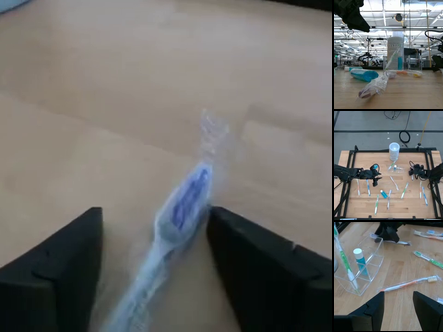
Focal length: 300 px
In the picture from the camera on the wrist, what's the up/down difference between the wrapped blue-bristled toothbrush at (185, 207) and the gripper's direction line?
up: 0.3 cm

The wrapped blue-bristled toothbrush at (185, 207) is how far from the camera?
about 11.1 cm

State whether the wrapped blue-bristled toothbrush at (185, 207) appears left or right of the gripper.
right

